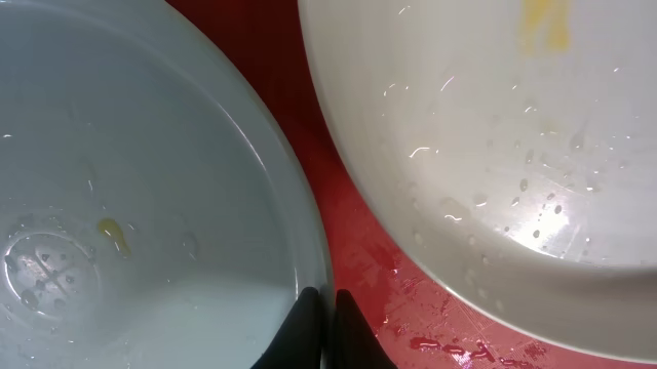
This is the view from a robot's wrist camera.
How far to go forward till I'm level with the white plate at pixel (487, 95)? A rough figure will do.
17 mm
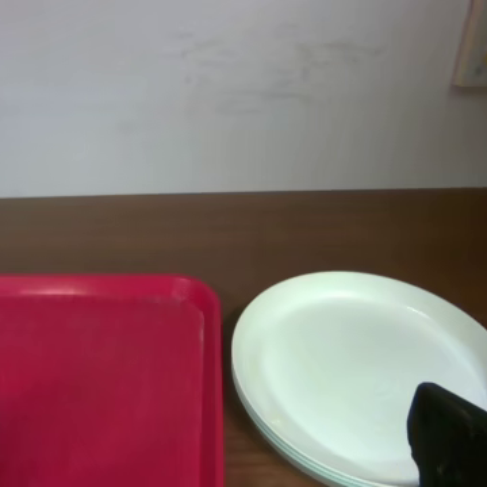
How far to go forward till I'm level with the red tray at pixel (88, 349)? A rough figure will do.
212 mm
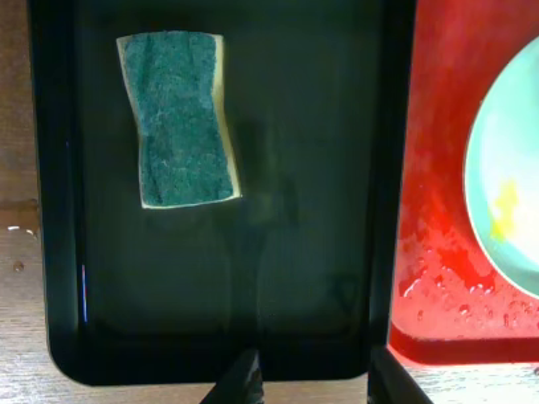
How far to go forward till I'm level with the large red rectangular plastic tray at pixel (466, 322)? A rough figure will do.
169 mm
